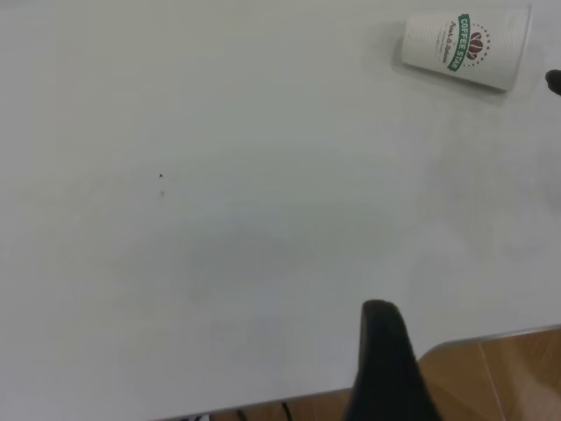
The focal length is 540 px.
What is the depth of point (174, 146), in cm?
56.2
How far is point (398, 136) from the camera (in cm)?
56.2
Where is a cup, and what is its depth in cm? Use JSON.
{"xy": [476, 44], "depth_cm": 52.4}
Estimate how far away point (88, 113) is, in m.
0.581
